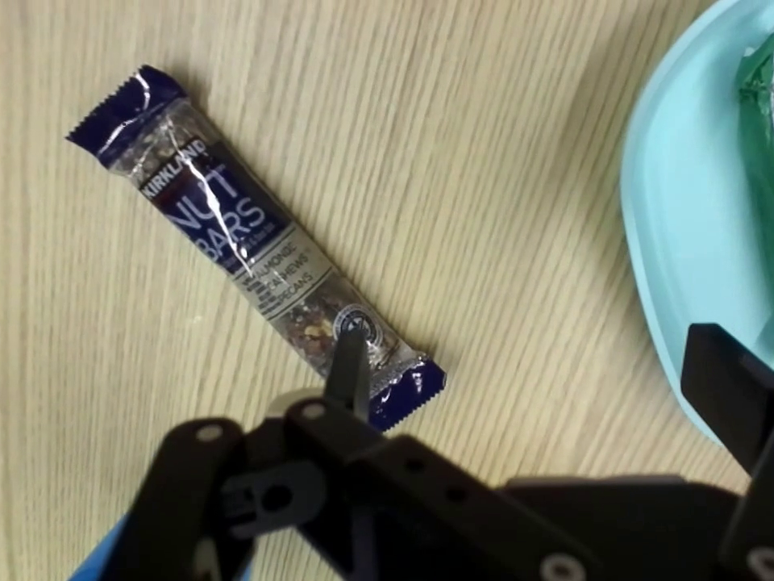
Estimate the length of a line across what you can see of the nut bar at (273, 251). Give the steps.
True span ~ 16.5 cm
Edge pixels: (108, 97), (430, 398)
Apparent span = sqrt((430 - 108)**2 + (398 - 97)**2) = 441 px
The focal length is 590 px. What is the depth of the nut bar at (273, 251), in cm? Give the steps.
Distance = focal length * true span / apparent span = 590 * 16.5 / 441 = 22.1 cm
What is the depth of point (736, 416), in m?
0.136
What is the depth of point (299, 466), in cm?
11.3
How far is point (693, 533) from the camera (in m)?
0.087
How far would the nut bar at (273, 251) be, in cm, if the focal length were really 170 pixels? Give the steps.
Distance = focal length * true span / apparent span = 170 * 16.5 / 441 = 6.4 cm
